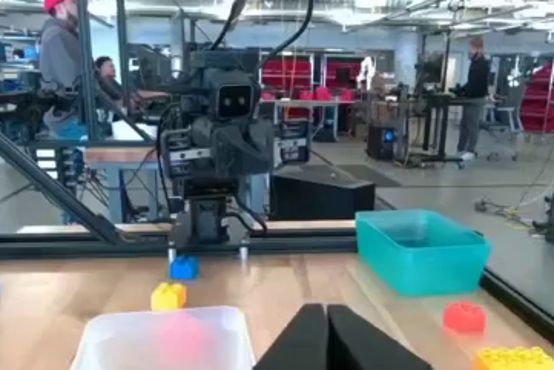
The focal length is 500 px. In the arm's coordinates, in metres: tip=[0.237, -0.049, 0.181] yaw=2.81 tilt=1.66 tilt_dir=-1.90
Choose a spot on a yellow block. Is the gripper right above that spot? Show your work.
Yellow block: pixel (521, 367)
Spot straight below the gripper: below the image
Gap right in the image ≈ 0.201 m
Gap up in the image ≈ 0.302 m
Image right, in the arm's axes = (cos(yaw), sin(yaw)) = (cos(2.81), sin(2.81)) = (-0.946, 0.326)
Image up, in the arm's axes = (-sin(yaw), cos(yaw)) = (-0.326, -0.946)
Move = gap right * image right + gap up * image up = 0.201 * (-0.946, 0.326) + 0.302 * (-0.326, -0.946) = (-0.289, -0.220) m
Target = tip + move = (0.237, -0.049) + (-0.289, -0.220) = (-0.052, -0.269) m
Length of the move = sqrt((-0.289)^2 + (-0.220)^2) = 0.363 m
Lined up (within 0.02 m)? 0.363 >= 0.02, so no
